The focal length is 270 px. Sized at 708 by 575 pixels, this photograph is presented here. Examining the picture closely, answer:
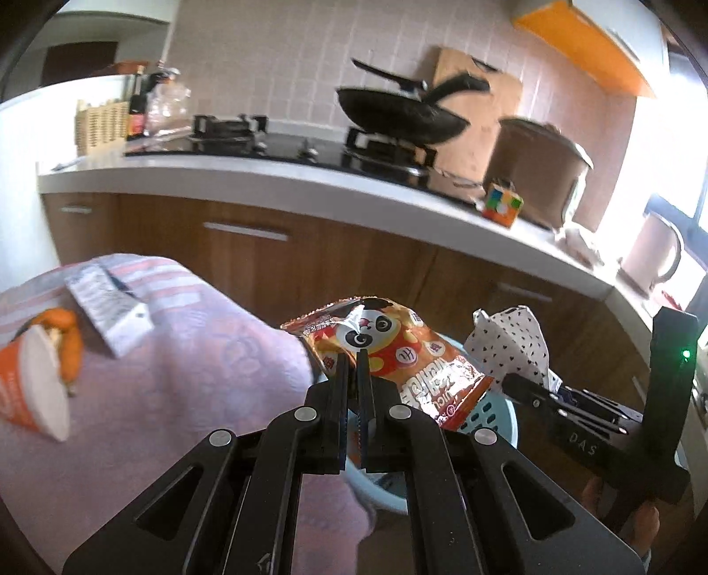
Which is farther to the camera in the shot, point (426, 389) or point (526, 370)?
point (526, 370)

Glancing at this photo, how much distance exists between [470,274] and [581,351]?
0.42 meters

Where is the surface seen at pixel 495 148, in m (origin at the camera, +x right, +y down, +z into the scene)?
(0.356, -0.365, 0.552)

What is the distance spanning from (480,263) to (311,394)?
0.40 m

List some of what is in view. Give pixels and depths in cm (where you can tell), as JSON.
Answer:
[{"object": "flat white packet", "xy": [110, 304]}, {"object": "pink tablecloth", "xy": [186, 367], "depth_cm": 20.4}, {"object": "orange panda snack bag", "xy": [390, 358], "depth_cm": 13.2}]

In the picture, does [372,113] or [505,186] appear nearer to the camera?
[372,113]

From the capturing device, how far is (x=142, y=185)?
0.33 meters

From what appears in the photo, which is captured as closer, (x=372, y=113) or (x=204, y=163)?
(x=204, y=163)

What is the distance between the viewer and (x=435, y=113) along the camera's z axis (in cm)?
40.3

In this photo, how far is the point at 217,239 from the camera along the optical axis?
15.83 inches

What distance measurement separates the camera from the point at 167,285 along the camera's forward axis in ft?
0.88

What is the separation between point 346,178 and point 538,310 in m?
0.44

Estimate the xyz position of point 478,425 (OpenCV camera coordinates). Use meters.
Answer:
(0.189, 0.203, 0.350)

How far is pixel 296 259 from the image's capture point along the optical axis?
422 mm

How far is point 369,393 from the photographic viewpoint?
91 millimetres

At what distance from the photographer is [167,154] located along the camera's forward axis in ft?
1.22

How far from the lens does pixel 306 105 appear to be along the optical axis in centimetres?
73.3

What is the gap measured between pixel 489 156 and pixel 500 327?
81.0cm
